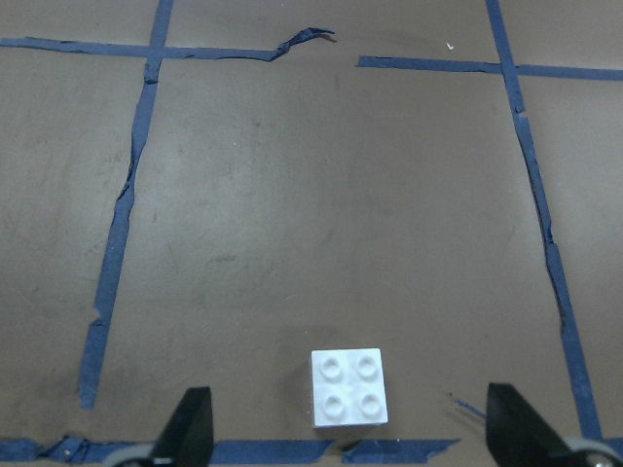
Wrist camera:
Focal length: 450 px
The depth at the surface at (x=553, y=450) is 11.0 cm.
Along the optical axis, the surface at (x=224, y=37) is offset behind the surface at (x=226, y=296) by 7.5 cm.
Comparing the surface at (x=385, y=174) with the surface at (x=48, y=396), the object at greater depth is the surface at (x=385, y=174).
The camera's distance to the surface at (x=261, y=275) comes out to 24.2 cm.
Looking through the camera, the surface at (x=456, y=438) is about 21.4 cm away.
